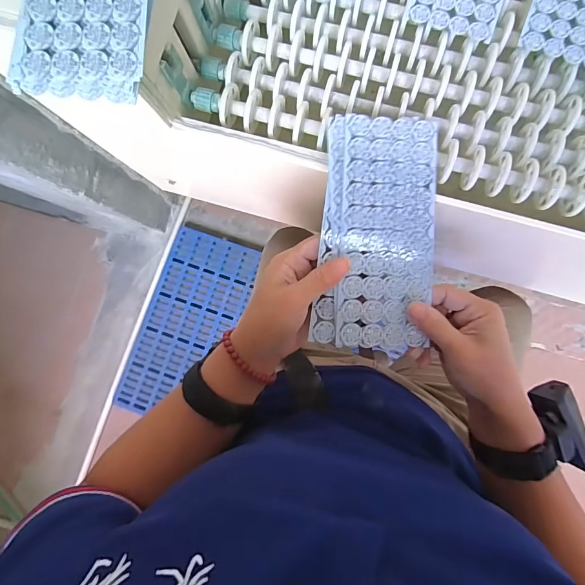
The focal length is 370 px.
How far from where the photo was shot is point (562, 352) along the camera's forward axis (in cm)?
116.6

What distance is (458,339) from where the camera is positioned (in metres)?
0.299

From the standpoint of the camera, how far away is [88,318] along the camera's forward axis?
145.7 centimetres

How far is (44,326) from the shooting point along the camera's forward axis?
146.0 centimetres

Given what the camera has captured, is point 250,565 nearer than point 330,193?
Yes

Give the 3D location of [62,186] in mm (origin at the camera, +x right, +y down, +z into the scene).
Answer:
(-471, -225, 766)

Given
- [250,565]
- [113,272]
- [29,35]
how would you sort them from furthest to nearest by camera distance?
1. [113,272]
2. [29,35]
3. [250,565]

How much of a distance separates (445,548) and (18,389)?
5.505ft

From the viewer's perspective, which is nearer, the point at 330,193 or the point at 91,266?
the point at 330,193

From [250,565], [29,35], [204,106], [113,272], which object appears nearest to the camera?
[250,565]

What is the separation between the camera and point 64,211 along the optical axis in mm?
1297

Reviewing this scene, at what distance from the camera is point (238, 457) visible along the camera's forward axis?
26.7 centimetres

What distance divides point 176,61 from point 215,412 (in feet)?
1.001

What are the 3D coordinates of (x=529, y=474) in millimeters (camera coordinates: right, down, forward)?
(193, 145, 308)

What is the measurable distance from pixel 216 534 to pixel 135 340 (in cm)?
118.7

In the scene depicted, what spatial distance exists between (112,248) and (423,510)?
1.310m

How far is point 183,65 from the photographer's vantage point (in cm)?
32.1

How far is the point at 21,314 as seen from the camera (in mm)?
1453

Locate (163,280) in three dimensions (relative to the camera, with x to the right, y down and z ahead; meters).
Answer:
(-0.429, -0.051, 1.271)

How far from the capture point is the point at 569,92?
31.8 centimetres

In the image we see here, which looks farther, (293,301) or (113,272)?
(113,272)

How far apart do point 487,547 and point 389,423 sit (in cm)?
13.5

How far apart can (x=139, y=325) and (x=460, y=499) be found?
121.5 centimetres
